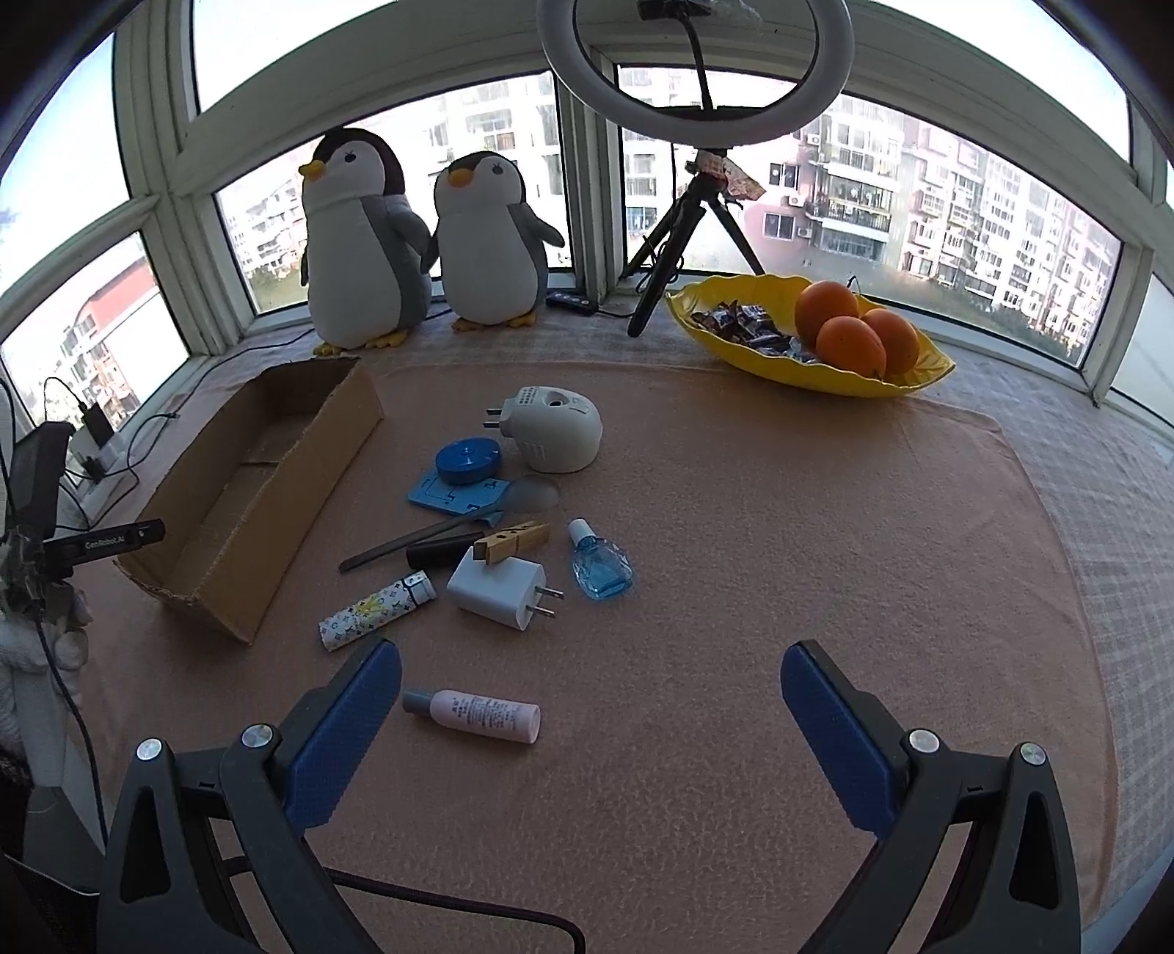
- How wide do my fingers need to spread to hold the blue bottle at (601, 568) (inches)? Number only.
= 1.2
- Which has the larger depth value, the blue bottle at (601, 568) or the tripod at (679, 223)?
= tripod
